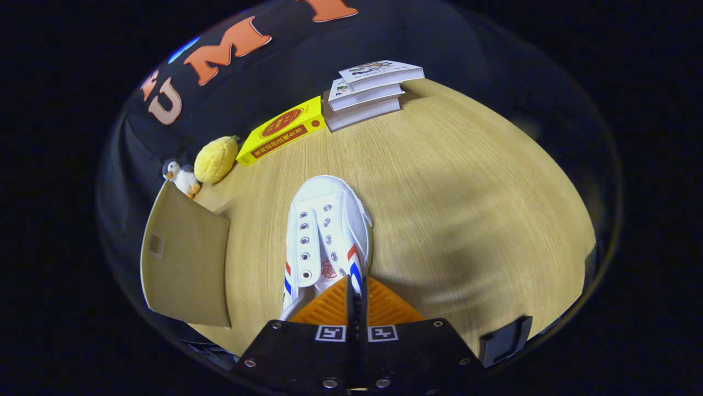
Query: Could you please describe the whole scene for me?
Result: A gripper reaches over a pale wood-grain tabletop towards a sneaker. Around the table are a bright printed box or book, a stack of thick books, a rounded plush-like object, a small bird toy and a beige panel or box. Large letters stand out against the dark background.
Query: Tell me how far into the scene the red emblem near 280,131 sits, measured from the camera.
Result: I'd estimate 358 mm.
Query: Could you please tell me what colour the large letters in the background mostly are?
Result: Mostly orange
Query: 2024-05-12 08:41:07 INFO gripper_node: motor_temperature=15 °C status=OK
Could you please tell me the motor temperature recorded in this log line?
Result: The recorded motor temperature is 15 °C.
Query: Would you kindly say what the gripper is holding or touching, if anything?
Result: The gripper's fingers are at the opening of the shoe and seem to be touching it, though a firm grip isn't clear.
